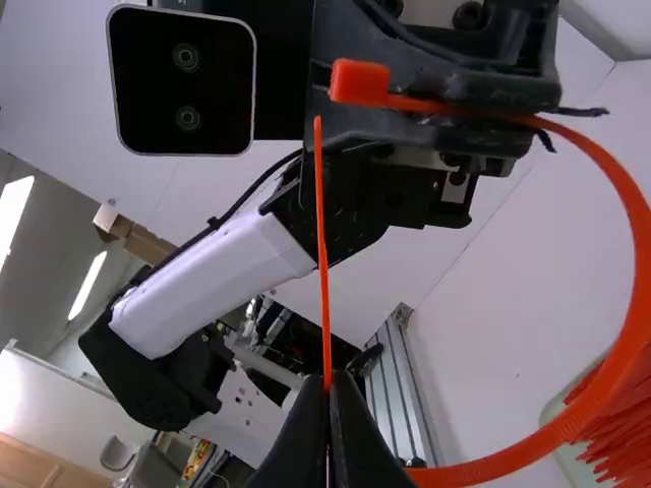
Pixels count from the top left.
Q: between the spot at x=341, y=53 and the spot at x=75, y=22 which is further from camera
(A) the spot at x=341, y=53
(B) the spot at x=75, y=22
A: (B) the spot at x=75, y=22
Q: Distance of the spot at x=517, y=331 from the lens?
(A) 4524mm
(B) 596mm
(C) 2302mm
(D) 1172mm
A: (B) 596mm
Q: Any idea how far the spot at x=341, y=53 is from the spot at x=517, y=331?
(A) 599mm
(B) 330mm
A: (A) 599mm
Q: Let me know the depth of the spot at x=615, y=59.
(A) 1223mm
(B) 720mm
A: (B) 720mm
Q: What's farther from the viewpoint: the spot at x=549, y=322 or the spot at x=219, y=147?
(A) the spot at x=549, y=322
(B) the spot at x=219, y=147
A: (A) the spot at x=549, y=322
